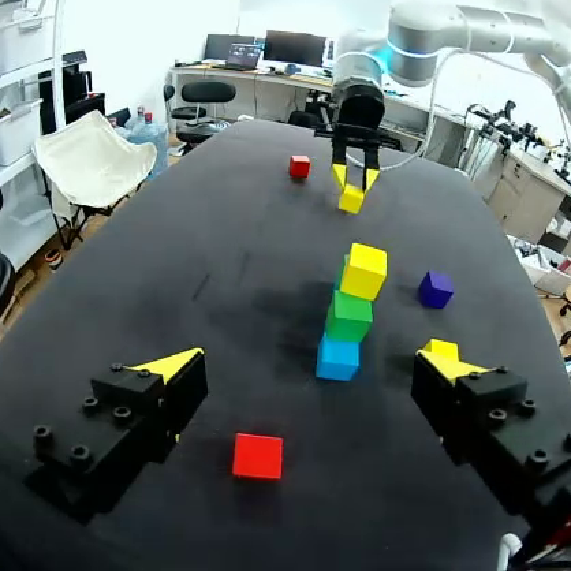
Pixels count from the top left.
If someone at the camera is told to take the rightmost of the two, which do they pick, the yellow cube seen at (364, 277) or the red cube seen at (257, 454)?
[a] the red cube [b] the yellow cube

[b] the yellow cube

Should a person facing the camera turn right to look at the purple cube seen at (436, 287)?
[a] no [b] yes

[a] no

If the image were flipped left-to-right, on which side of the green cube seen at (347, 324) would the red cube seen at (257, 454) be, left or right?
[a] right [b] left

[a] right

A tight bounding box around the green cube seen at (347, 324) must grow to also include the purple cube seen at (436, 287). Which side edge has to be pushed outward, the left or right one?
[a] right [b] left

[a] right

